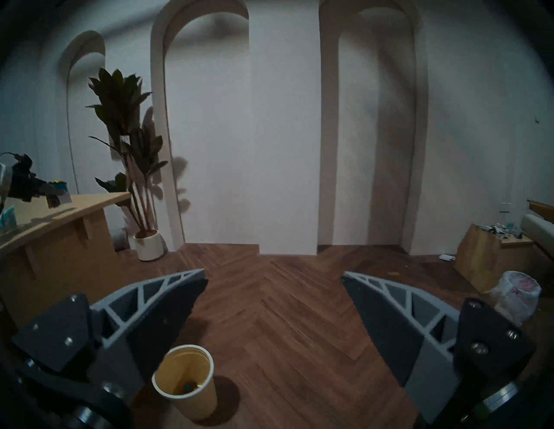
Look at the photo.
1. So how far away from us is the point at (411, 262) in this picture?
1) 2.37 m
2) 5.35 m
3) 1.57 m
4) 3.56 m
3
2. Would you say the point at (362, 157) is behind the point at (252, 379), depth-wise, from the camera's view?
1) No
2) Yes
2
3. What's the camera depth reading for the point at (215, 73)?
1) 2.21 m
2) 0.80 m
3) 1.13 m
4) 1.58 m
4
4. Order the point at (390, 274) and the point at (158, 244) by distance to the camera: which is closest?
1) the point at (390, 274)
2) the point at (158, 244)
1
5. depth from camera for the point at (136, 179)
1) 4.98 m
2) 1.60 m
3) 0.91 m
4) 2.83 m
2
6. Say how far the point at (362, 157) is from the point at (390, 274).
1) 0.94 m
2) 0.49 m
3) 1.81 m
1
